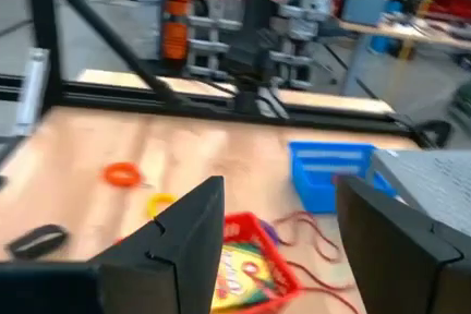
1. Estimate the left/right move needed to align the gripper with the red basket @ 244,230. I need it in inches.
left by 0.4
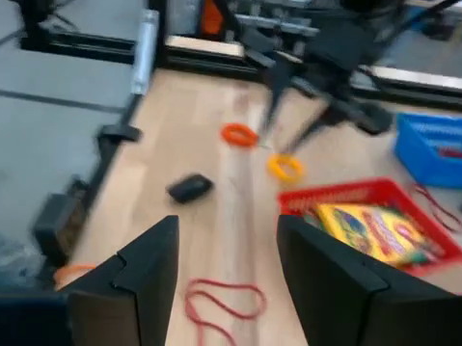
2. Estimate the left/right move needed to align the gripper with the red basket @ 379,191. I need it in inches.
right by 7.9
